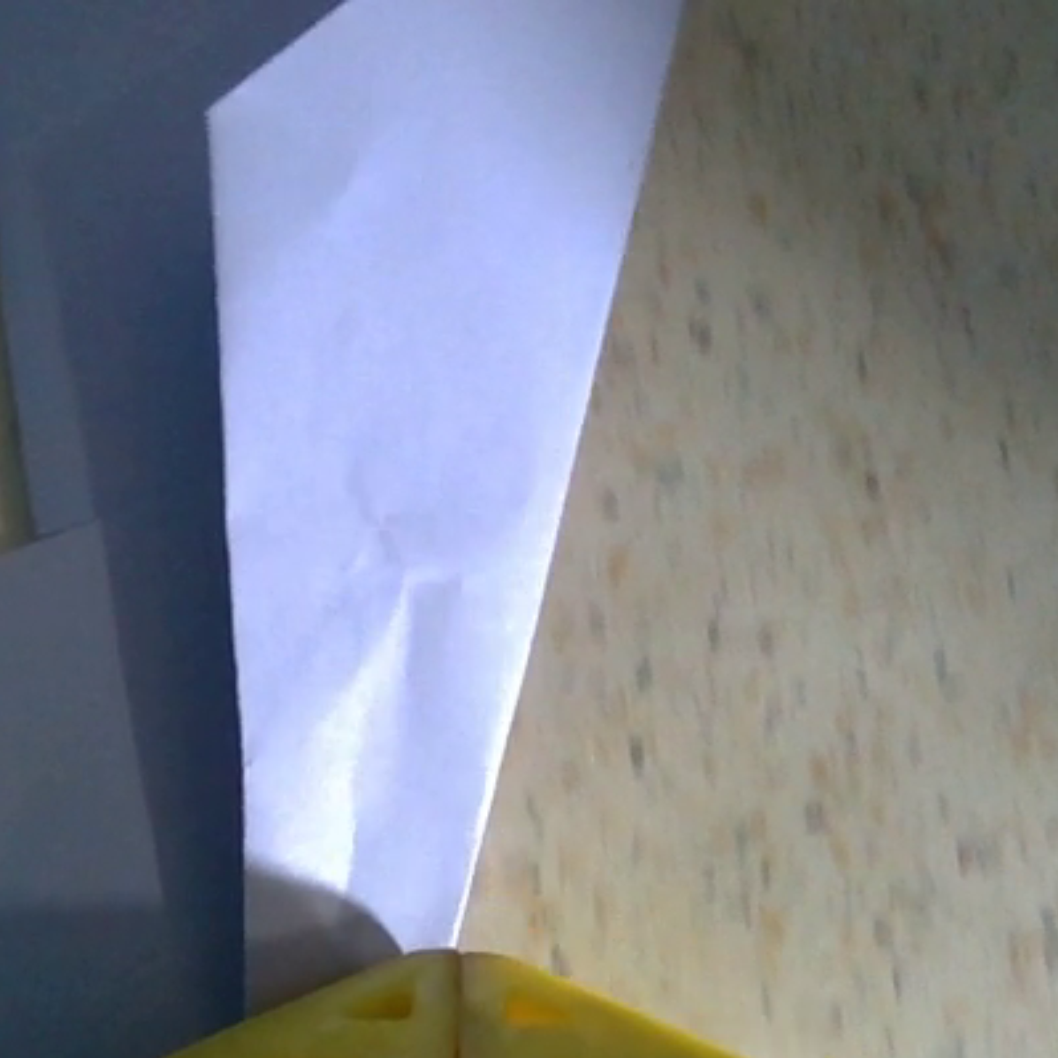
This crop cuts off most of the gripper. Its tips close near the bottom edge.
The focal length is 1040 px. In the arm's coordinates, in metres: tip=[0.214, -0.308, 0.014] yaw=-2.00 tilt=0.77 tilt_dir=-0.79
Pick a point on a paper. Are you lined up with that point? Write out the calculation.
Paper: at (428, 171)
Spot straight below the gripper: (444, 1009)
Gap right in the picture: about -0.004 m
Gap up in the picture: about 0.087 m
Picture right, in the arm's axes = (cos(yaw), sin(yaw)) = (cos(-2.00), sin(-2.00)) = (-0.416, -0.909)
Picture up, in the arm's axes = (-sin(yaw), cos(yaw)) = (0.909, -0.416)
Move = gap right * picture right + gap up * picture up = -0.004 * (-0.416, -0.909) + 0.087 * (0.909, -0.416) = (0.081, -0.033) m
Target = tip + move = (0.214, -0.308) + (0.081, -0.033) = (0.295, -0.341) m
Distance to move = sqrt(0.081^2 + (-0.033)^2) = 0.087 m
Lined up (within 0.02 m)? 0.087 >= 0.02, so no
